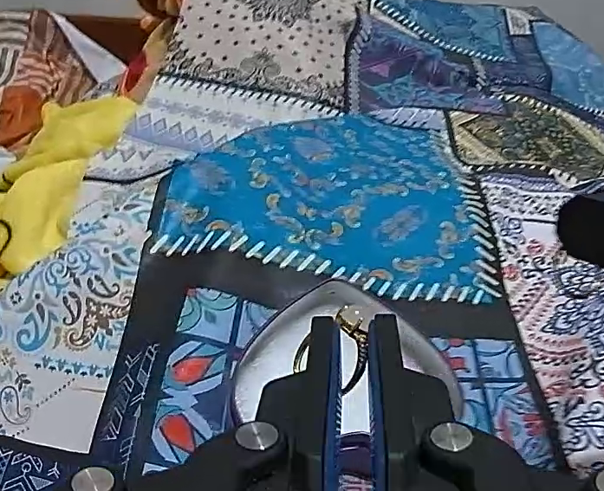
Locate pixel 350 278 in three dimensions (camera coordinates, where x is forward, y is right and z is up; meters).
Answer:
(0.309, 0.028, -0.019)

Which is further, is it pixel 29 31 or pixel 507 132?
pixel 29 31

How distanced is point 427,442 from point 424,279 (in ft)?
0.823

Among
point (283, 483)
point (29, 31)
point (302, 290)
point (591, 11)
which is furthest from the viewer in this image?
point (591, 11)

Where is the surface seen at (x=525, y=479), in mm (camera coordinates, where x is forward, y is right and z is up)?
(68, 31, -35)

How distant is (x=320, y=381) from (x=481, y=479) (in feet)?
0.121

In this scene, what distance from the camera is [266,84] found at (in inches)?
22.77

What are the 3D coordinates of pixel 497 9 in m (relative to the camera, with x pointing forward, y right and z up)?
(0.833, 0.343, 0.417)

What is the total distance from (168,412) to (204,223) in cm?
11.8

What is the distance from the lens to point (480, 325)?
300 mm

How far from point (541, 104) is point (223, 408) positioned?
52.9 centimetres

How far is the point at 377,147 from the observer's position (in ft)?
1.488

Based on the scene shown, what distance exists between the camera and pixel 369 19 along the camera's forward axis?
0.669 m

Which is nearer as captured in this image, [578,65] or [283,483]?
[283,483]

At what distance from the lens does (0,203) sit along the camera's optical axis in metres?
0.379

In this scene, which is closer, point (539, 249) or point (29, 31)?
point (539, 249)

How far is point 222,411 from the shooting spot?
23.3cm

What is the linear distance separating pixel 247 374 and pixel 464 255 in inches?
6.96

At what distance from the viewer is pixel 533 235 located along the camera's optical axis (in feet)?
1.211

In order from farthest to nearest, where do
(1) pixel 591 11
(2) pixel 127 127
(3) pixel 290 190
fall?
(1) pixel 591 11 → (2) pixel 127 127 → (3) pixel 290 190

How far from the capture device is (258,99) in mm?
573

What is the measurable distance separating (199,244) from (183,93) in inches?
12.65

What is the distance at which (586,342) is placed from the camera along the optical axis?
0.853 ft
